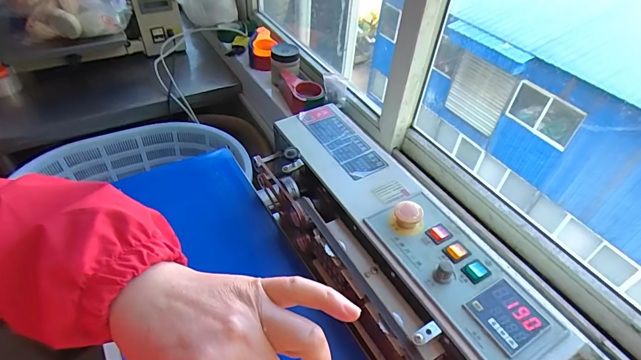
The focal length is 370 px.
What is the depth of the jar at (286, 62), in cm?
111.3
